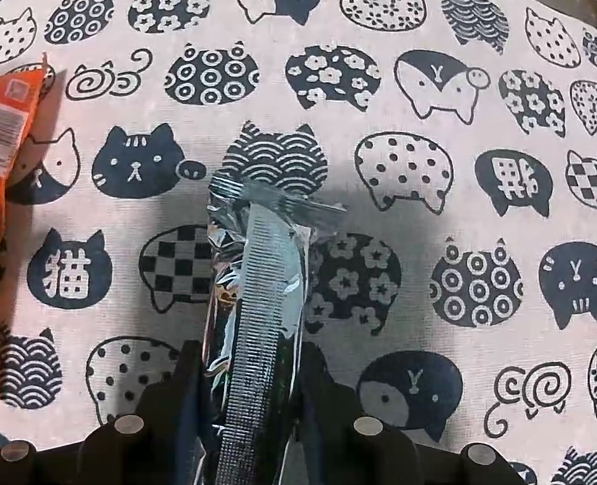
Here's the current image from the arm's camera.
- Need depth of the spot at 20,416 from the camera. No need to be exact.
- 4 inches
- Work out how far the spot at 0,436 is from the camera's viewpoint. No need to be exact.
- 4 inches
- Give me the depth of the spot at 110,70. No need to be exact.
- 6 inches
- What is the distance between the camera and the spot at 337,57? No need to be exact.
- 6 inches
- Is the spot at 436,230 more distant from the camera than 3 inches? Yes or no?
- yes
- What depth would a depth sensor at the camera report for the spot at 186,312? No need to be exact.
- 5 inches
